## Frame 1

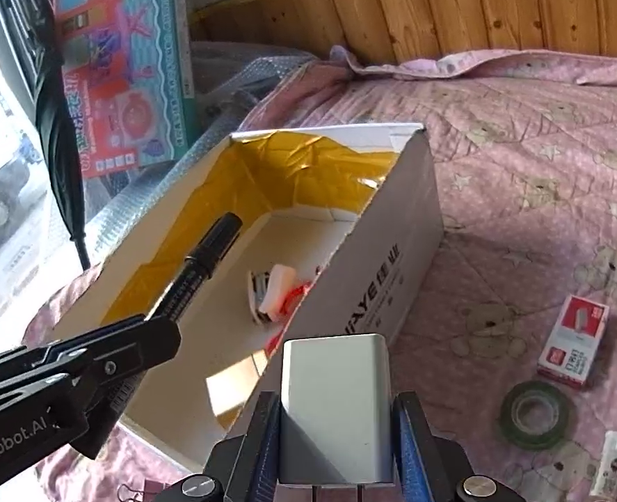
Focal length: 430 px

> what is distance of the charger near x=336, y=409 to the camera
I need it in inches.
Roughly 4.2 inches
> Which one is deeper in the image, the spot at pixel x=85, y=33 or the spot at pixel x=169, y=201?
The spot at pixel x=85, y=33
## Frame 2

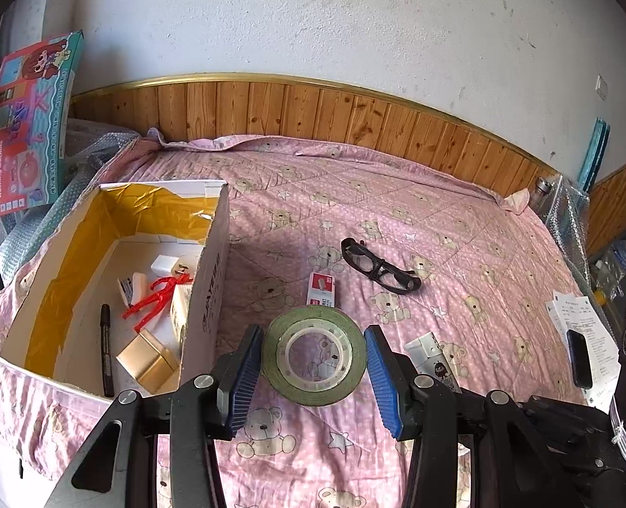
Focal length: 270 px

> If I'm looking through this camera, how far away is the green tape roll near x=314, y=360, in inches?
Roughly 4.6 inches
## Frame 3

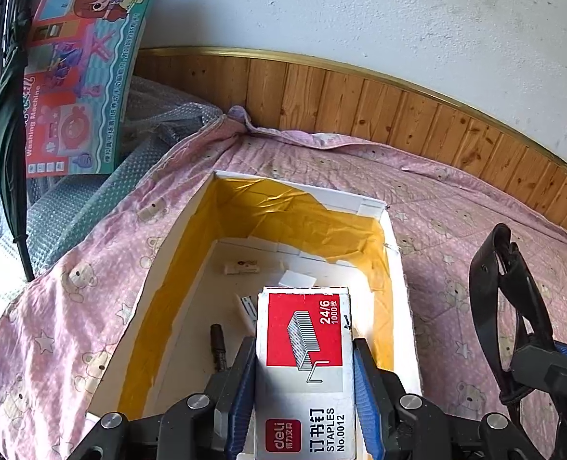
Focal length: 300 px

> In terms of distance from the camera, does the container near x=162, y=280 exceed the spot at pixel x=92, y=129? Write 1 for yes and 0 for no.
0
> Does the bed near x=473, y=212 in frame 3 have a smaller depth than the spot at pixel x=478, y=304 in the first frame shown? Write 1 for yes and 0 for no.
0
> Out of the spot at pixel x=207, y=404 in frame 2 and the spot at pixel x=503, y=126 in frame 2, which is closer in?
The spot at pixel x=207, y=404 in frame 2
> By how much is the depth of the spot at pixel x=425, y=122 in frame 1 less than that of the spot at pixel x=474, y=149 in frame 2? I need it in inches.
5.3 inches
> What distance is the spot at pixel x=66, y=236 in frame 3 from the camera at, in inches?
Roughly 15.5 inches
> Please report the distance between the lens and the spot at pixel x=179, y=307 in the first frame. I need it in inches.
Roughly 7.3 inches
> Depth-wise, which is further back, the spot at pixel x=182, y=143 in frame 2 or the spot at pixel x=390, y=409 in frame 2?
The spot at pixel x=182, y=143 in frame 2
